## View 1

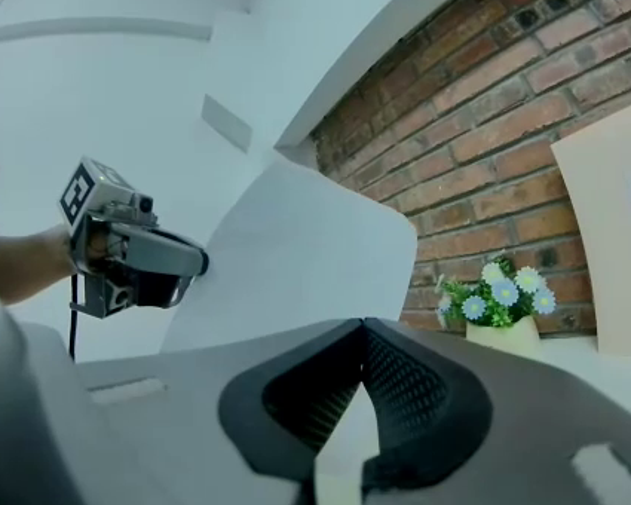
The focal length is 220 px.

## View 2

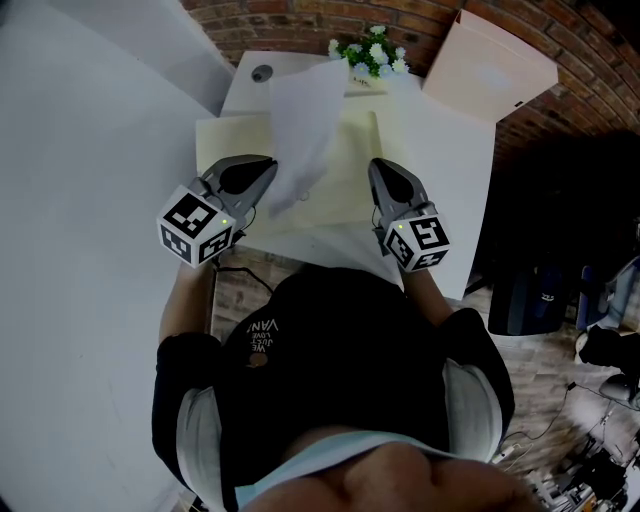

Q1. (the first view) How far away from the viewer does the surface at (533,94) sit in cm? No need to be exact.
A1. 19 centimetres

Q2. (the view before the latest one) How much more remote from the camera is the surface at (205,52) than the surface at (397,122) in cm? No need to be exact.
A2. 31 centimetres

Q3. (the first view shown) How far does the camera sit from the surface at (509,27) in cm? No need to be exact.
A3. 17 centimetres

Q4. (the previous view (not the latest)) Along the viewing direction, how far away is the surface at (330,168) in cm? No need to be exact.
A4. 71 centimetres

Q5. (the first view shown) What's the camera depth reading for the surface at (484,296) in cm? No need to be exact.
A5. 28 centimetres

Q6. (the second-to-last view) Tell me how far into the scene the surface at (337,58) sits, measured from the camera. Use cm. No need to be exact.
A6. 37 centimetres

